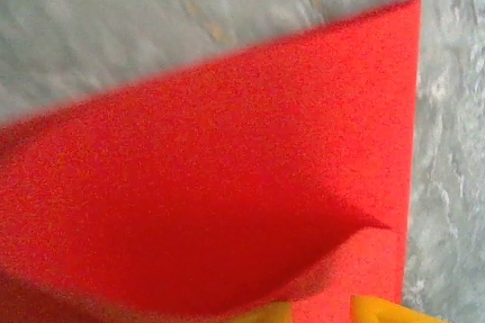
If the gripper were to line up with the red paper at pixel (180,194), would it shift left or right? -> Left
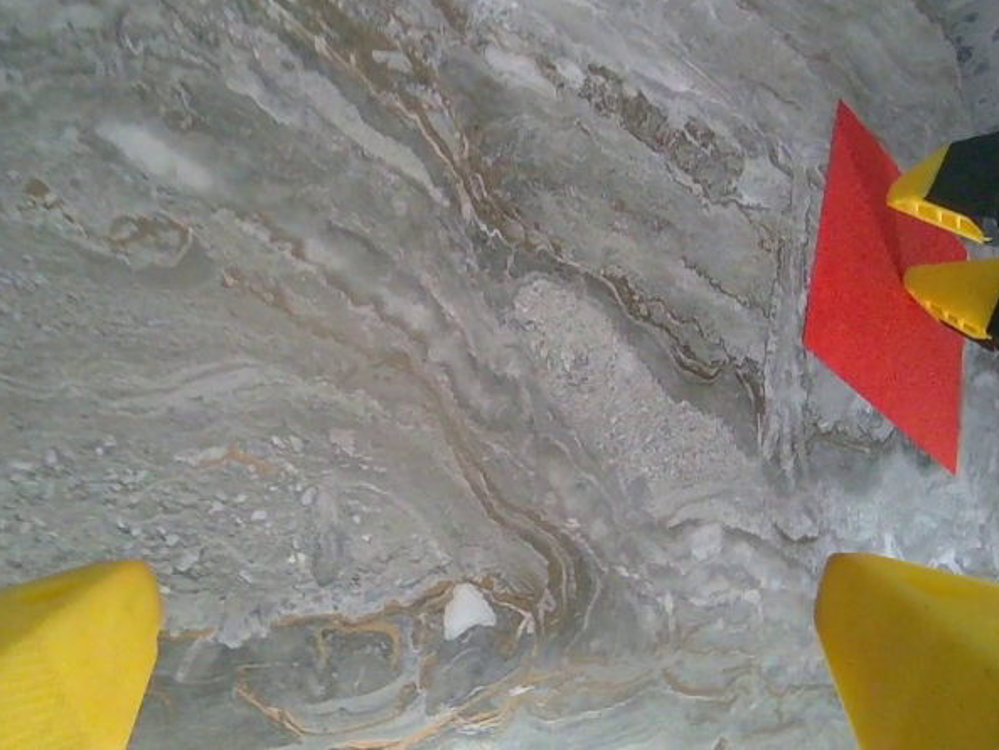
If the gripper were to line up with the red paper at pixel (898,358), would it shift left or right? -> Right
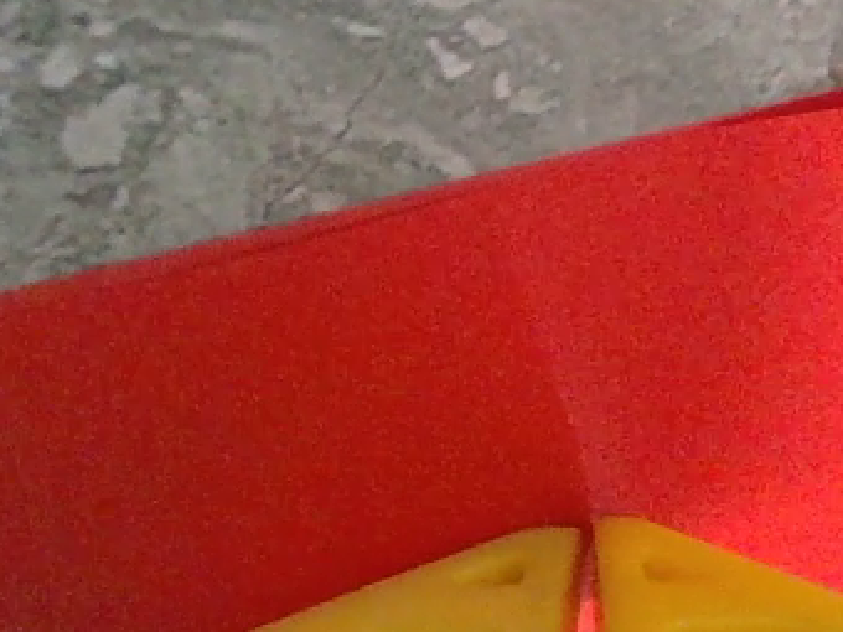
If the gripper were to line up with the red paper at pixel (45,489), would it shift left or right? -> Left
